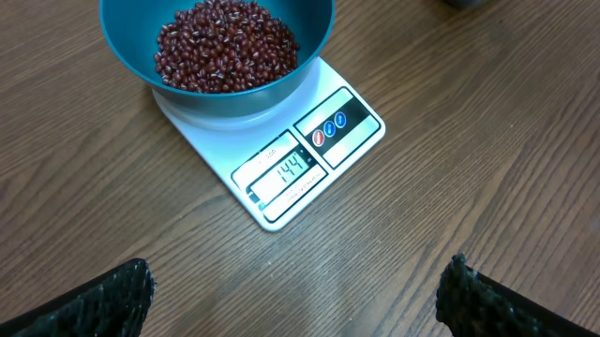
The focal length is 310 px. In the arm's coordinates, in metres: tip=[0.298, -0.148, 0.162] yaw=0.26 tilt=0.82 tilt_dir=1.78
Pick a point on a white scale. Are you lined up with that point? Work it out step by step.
White scale: at (279, 151)
Going straight down, the gripper lands at: (288, 282)
Error right in the picture ≈ -0.011 m
Error up in the picture ≈ 0.110 m
Picture right, in the arm's axes = (cos(yaw), sin(yaw)) = (cos(0.26), sin(0.26)) = (0.966, 0.257)
Picture up, in the arm's axes = (-sin(yaw), cos(yaw)) = (-0.257, 0.966)
Move = error right · picture right + error up · picture up = -0.011 · (0.966, 0.257) + 0.110 · (-0.257, 0.966) = (-0.039, 0.103) m
New position = tip + move = (0.298, -0.148) + (-0.039, 0.103) = (0.259, -0.045) m
Length of the move = √((-0.039)² + 0.103²) = 0.110 m
Lined up (within 0.02 m)? 0.110 ≥ 0.02, so no
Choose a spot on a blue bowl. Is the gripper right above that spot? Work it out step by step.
Blue bowl: at (134, 19)
Going straight down, the gripper lands at: (288, 282)
Error right in the picture ≈ -0.131 m
Error up in the picture ≈ 0.196 m
Picture right, in the arm's axes = (cos(yaw), sin(yaw)) = (cos(0.26), sin(0.26)) = (0.966, 0.257)
Picture up, in the arm's axes = (-sin(yaw), cos(yaw)) = (-0.257, 0.966)
Move = error right · picture right + error up · picture up = -0.131 · (0.966, 0.257) + 0.196 · (-0.257, 0.966) = (-0.177, 0.156) m
New position = tip + move = (0.298, -0.148) + (-0.177, 0.156) = (0.121, 0.008) m
Length of the move = √((-0.177)² + 0.156²) = 0.236 m
Lined up (within 0.02 m)? 0.236 ≥ 0.02, so no
